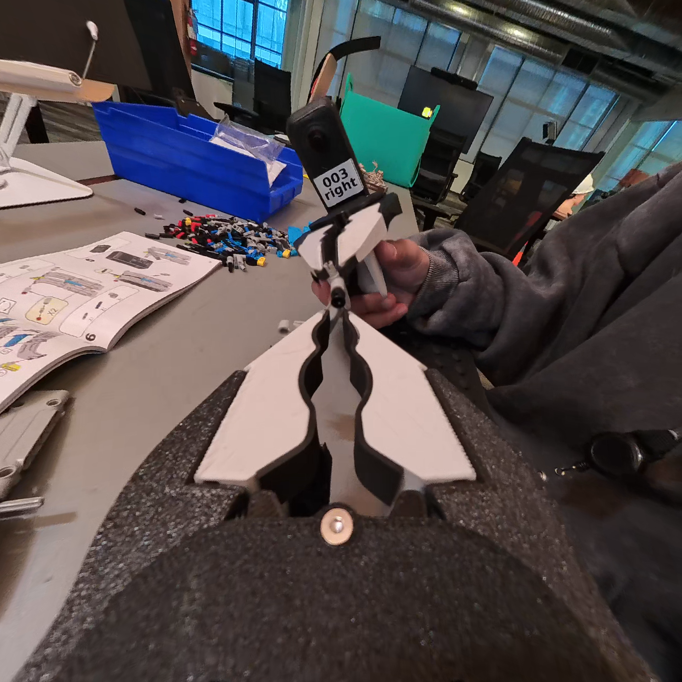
Find the depth of the grey panel located at column 26, row 432. I need it in centimeters. Leave out the unit.
15.9
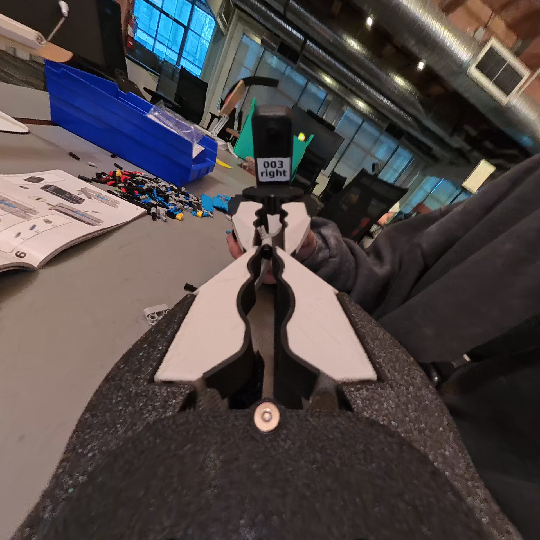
Find the depth of the open white instruction booklet located at column 52, row 210. I need it in centimeters. Leave out the unit.
24.6
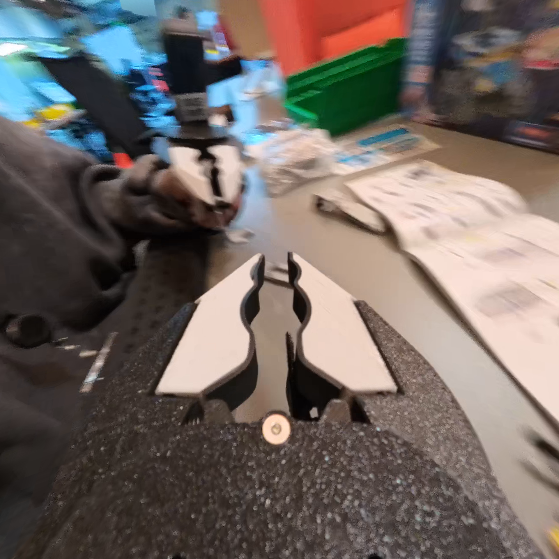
Find the depth of the green bin located at column 348, row 93. I need it in centimeters. Leave out the unit.
46.0
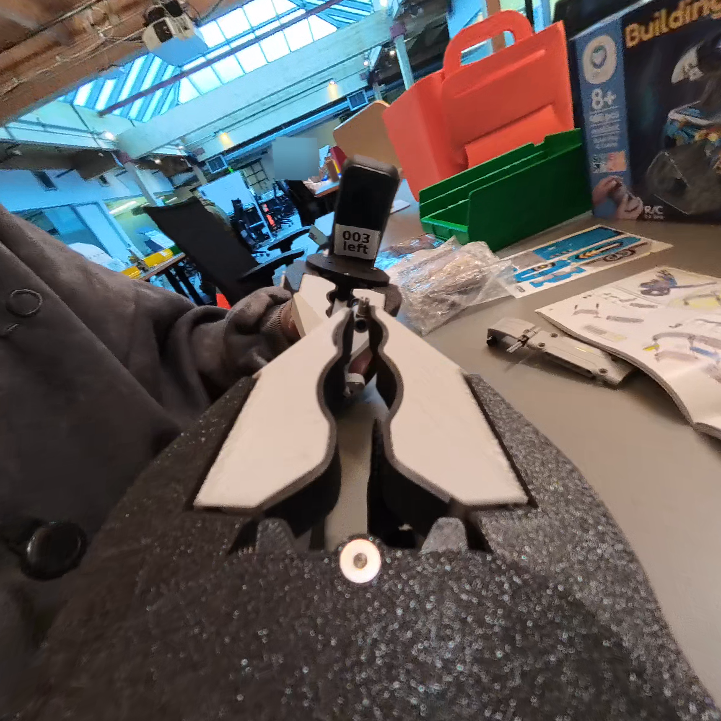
Find the depth of point column 230, row 327. I need it in centimeters. Leave out the unit.
35.7
